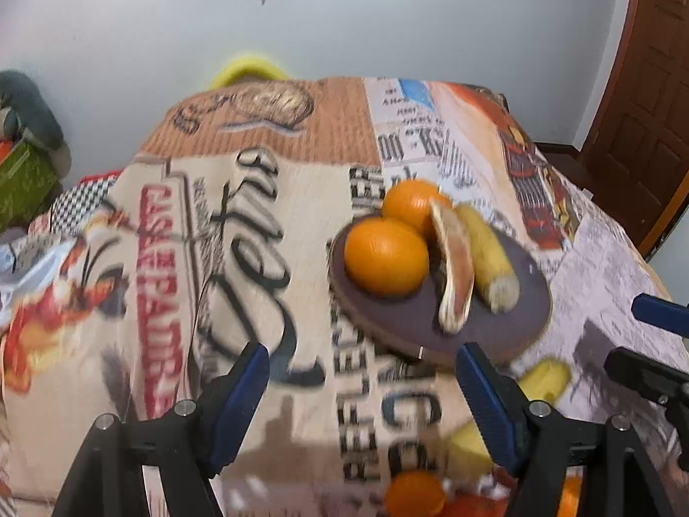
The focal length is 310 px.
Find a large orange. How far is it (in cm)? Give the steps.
Location: (386, 258)
Opposite edges: (344, 257), (428, 257)
Size in pixels = 428 - 344 = 84 px
Physical size ≈ 6.1 cm
Distance = focal length * physical size / size in pixels = 310 * 6.1 / 84 = 22.5 cm
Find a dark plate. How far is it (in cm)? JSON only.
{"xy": [406, 323], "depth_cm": 21.1}
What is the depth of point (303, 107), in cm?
41.2
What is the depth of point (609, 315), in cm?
23.9
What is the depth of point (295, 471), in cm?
15.2
